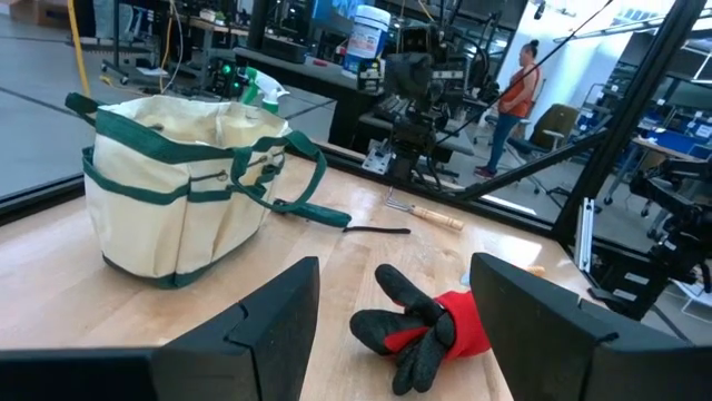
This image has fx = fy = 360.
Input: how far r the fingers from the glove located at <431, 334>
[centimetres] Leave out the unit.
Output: 21.5
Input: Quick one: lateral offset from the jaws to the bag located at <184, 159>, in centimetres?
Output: left: 14.7
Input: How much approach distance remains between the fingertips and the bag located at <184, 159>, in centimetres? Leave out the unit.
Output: 17.8
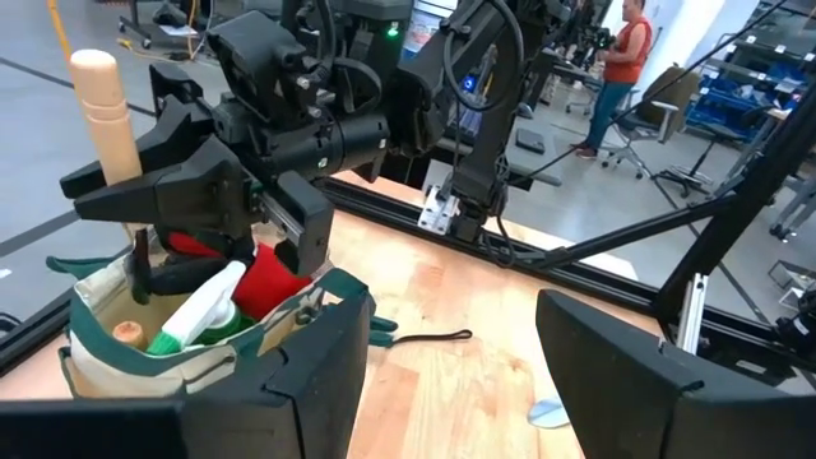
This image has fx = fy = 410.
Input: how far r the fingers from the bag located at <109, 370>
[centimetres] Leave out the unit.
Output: 23.5
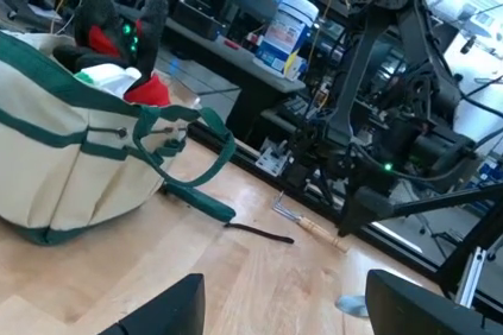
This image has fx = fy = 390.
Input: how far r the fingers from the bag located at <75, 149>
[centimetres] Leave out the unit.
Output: 23.6
